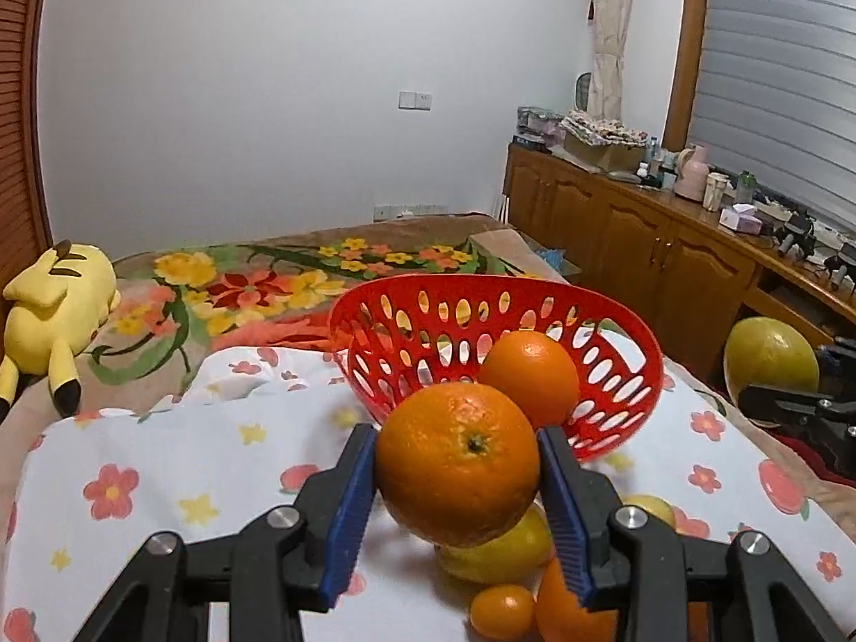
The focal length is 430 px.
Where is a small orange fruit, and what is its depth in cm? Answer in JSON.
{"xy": [455, 447], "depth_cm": 10.0}
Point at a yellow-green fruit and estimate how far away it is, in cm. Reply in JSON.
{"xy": [509, 557], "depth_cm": 20.8}
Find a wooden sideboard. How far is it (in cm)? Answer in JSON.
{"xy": [648, 250], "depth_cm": 153.9}
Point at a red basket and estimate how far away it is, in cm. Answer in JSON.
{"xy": [413, 331], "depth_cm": 38.3}
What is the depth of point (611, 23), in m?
1.677
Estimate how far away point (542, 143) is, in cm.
202.3
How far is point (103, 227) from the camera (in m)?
1.469
